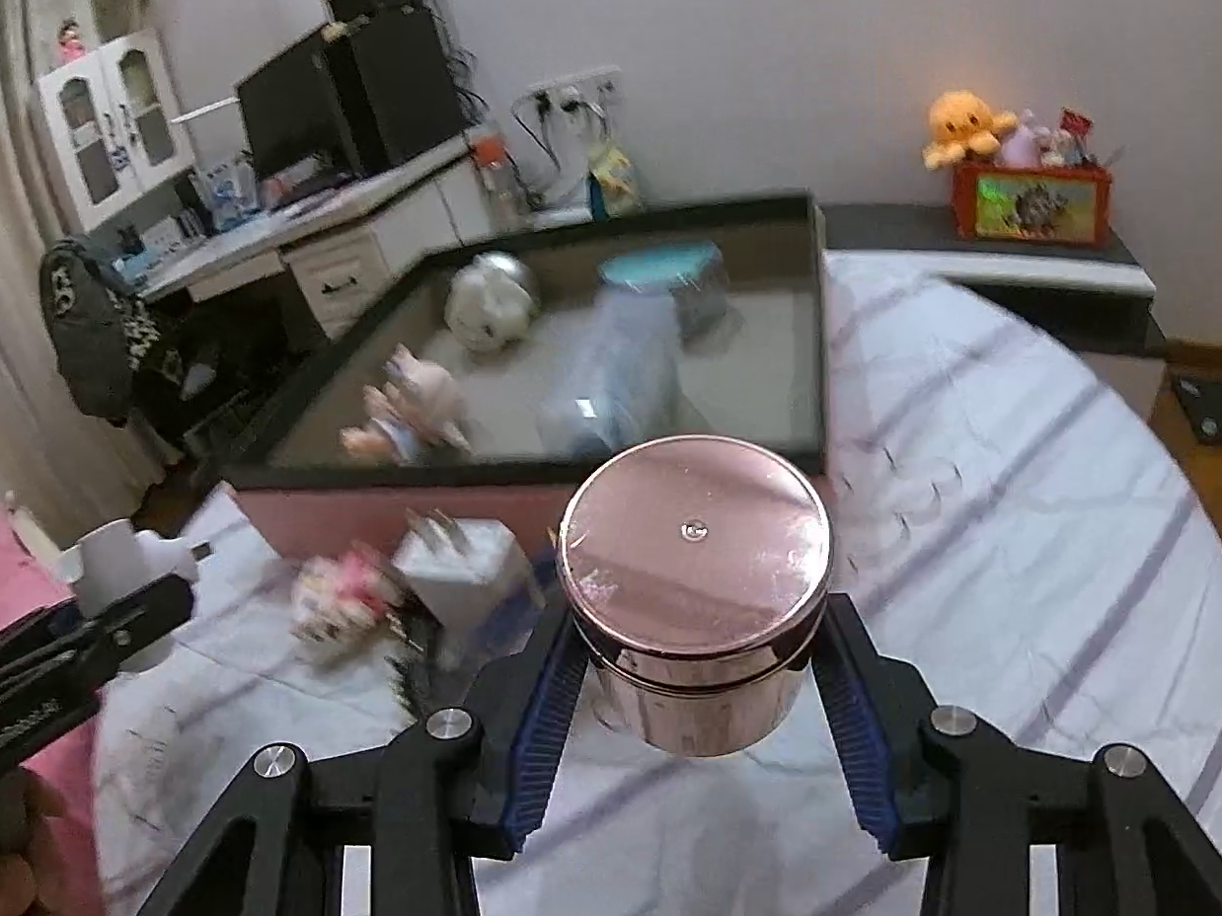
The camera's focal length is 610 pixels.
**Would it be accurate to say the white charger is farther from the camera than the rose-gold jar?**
Yes.

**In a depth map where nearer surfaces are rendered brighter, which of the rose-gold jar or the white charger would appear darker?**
The white charger.

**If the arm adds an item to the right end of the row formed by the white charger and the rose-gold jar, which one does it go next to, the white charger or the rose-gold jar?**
The rose-gold jar.

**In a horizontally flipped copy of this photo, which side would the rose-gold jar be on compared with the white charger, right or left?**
Left.

